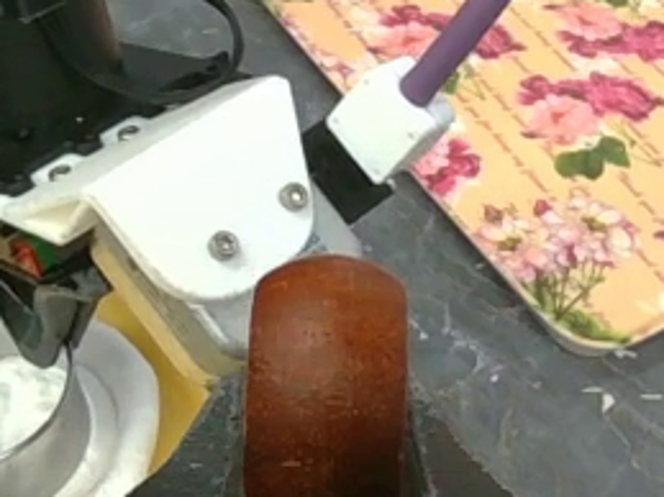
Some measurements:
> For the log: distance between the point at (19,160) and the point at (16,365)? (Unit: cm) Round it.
15 cm.
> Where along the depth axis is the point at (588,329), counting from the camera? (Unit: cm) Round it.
42 cm.
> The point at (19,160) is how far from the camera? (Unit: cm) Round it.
26 cm.
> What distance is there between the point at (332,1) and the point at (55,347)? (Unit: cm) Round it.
26 cm.
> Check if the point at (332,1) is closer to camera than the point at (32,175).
Nope.
